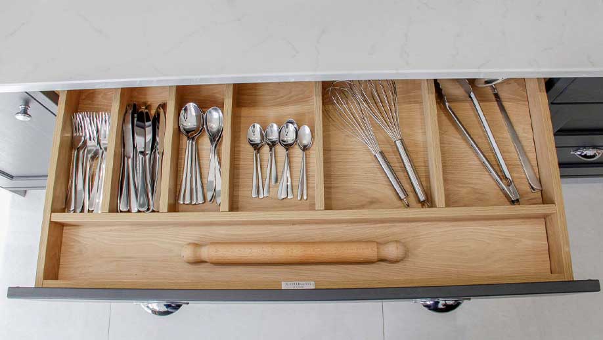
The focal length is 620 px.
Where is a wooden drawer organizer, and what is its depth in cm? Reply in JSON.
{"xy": [331, 205], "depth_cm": 115.1}
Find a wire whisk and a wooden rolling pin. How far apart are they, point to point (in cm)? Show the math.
Wire whisk: at (389, 122), depth: about 119.4 cm
Wooden rolling pin: at (293, 253), depth: about 107.3 cm
Offset across the image: about 29.5 cm
Depth offset = 119.4 - 107.3 = 12.1 cm
Distance = sqrt(offset across the image^2 + depth offset^2) = sqrt(29.5^2 + 12.1^2) = 31.9 cm
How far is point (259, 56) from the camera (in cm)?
108.8
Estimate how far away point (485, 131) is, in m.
1.175
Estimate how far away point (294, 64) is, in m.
1.074
